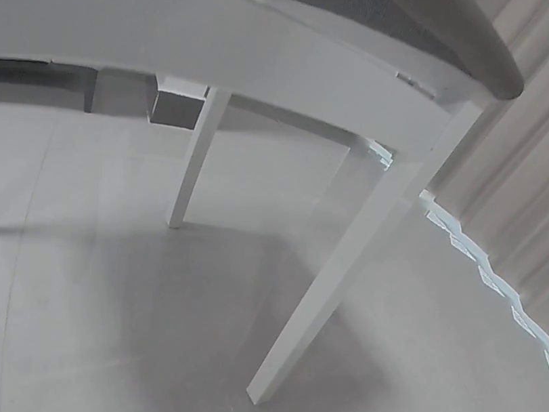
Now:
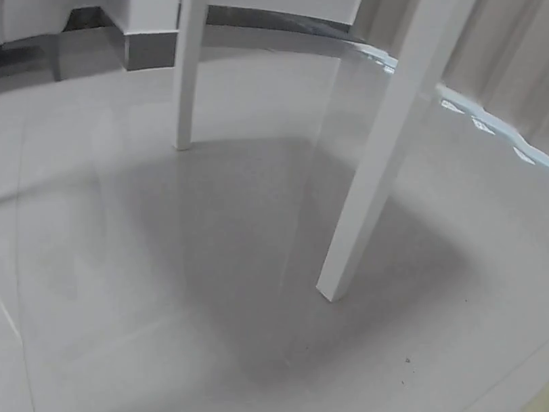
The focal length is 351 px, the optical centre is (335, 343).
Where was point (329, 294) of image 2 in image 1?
[255, 398]
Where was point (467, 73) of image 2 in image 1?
[455, 192]
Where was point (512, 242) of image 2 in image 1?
[441, 370]
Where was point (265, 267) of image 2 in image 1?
[210, 360]
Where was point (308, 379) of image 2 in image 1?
out of view
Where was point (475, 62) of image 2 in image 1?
[465, 183]
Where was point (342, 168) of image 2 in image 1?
[305, 275]
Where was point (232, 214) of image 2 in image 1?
[197, 303]
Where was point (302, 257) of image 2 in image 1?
[244, 357]
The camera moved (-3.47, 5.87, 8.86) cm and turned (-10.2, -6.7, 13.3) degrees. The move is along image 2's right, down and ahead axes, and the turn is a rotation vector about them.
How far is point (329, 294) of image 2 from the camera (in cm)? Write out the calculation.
Same point in image 1: (255, 398)
Lens distortion: small
With the camera's turn undone = (255, 398) rotated by (10.2, 6.7, -13.3) degrees = (305, 347)
Disparity in y = 347 − 294 = 53 px
Pixels from centre = 347 − 343 = 4 px
Depth = (focal length × move down − pixels from centre × move ahead) ÷ disparity = (351 × 5.87 − 4 × 8.86) ÷ 53 = (2060.37 − 35.44) ÷ 53 = 2024.93 ÷ 53 = 38.2 cm
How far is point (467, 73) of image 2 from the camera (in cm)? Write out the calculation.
Same point in image 1: (455, 192)
Lens distortion: too large to triangulate
Depth ≈ 115.6 cm
